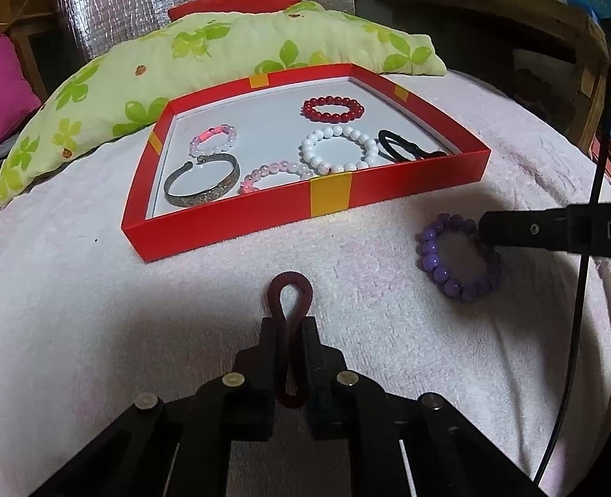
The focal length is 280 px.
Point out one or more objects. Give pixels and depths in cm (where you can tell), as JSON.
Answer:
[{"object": "metal bangle", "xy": [200, 183]}, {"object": "white bracelet", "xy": [341, 148]}, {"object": "green pillow", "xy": [216, 51], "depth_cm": 32.0}, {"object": "black hair tie", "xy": [402, 146]}, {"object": "dark red hair tie", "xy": [290, 292]}, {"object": "red box", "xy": [330, 198], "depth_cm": 16.4}]

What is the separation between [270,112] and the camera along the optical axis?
281mm

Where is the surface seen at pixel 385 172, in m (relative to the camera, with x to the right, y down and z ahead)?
(0.049, -0.046, 0.160)

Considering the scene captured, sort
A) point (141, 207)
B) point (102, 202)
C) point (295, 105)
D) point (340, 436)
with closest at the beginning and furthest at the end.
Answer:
point (340, 436), point (141, 207), point (102, 202), point (295, 105)

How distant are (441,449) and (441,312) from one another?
3.46 inches

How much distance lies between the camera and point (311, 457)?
0.091 m

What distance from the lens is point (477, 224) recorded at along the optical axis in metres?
0.163

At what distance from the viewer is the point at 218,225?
0.156 metres

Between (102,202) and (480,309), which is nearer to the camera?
(480,309)

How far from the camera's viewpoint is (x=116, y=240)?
0.586ft

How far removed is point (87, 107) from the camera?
0.284 meters

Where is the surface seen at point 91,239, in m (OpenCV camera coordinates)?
(-0.178, -0.009, 0.182)

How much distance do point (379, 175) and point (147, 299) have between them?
15.7 cm

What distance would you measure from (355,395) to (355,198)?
0.410 ft

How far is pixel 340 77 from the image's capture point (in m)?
0.349

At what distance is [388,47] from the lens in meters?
0.370

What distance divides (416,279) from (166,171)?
220 mm

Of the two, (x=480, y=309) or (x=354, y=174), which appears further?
(x=354, y=174)
